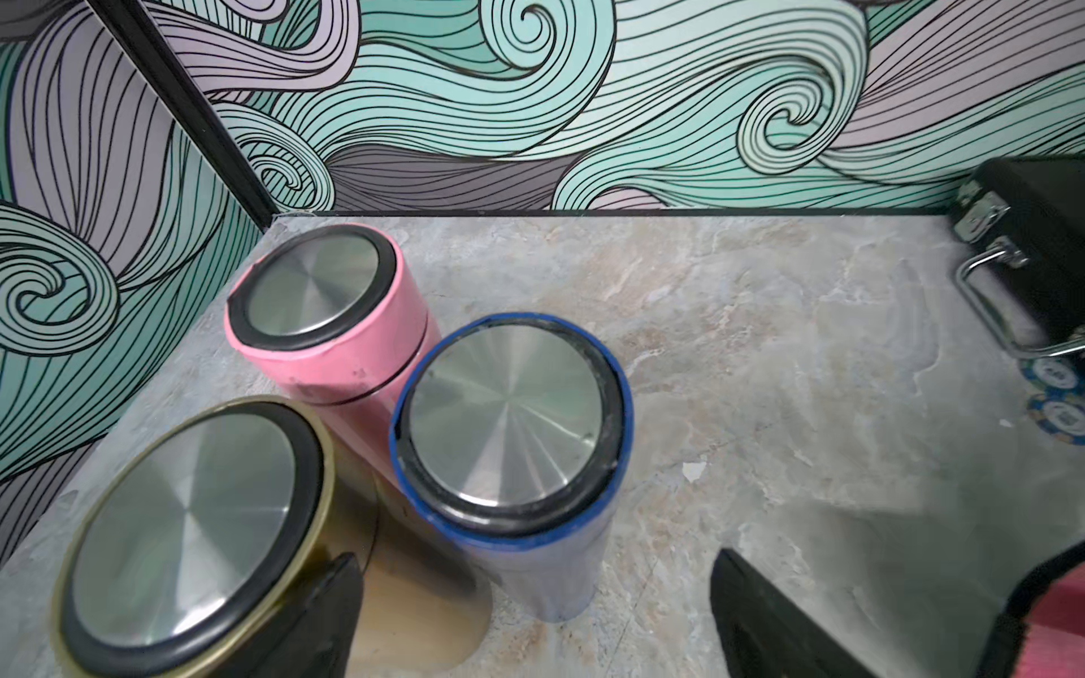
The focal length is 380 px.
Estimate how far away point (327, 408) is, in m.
0.14
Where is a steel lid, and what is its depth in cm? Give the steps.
Position in the image: (510, 436)
Edges: (405, 399), (617, 451)
Size in pixels = √((617 - 405)² + (451 - 399)²) = 218 px
True size ≈ 5.6 cm
Distance from the camera = focal length · true size / size in pixels = 380 · 5.6 / 218 = 9.8 cm
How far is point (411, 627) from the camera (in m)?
0.15
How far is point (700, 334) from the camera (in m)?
0.38
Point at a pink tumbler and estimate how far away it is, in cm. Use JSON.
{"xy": [329, 321], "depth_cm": 12.3}
